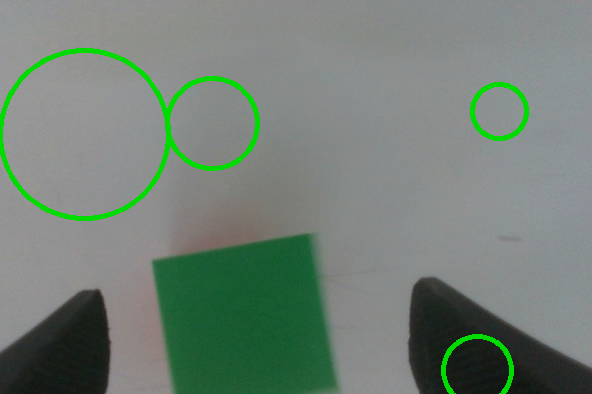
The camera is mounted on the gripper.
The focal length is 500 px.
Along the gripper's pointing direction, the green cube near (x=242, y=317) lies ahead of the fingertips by 17 millimeters.
